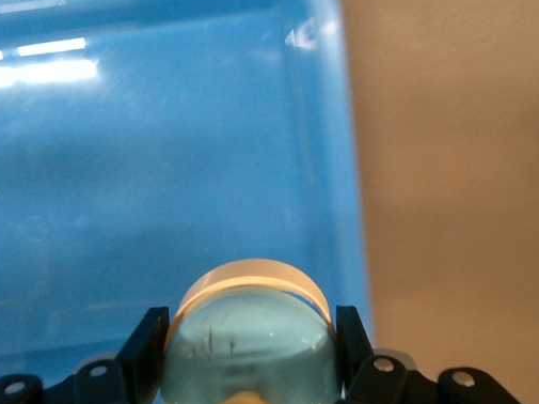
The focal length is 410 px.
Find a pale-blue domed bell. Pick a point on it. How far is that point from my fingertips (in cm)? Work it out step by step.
Where the fingertips would meet: at (251, 323), depth ≈ 16.4 cm
Pale-blue domed bell: at (252, 341), depth ≈ 12.5 cm
Ahead = object depth − fingertip depth = 12.5 − 16.4 = -3.9 cm
Right of the fingertips ≈ 0.3 cm
Down from the fingertips ≈ -0.8 cm
Distance = √(ahead² + right² + down²) = √((-3.9)² + 0.3² + (-0.8)²) = 4.0 cm
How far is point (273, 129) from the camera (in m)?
0.245
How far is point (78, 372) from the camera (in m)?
0.111
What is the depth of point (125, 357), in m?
0.119
